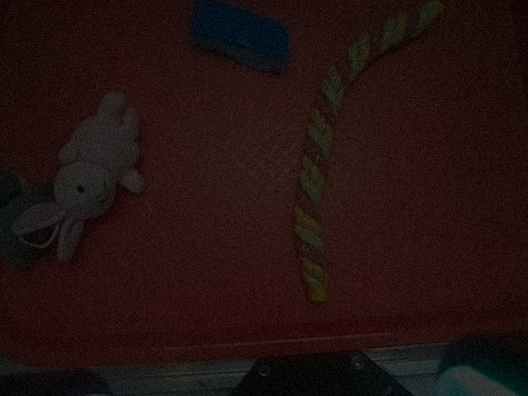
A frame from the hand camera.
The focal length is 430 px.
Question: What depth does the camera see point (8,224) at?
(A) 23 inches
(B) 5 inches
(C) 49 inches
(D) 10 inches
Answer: D

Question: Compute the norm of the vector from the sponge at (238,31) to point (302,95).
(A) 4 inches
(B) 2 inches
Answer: B

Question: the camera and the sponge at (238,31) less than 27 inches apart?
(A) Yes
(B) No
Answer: A

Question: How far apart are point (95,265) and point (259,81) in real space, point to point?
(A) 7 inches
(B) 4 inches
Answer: A

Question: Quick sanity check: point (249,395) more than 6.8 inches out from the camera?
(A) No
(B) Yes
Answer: B

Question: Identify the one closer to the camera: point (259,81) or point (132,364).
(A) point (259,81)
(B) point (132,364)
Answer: B

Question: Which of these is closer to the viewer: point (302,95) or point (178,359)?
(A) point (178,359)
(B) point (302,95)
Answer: A

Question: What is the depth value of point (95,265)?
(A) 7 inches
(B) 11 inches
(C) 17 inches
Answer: B

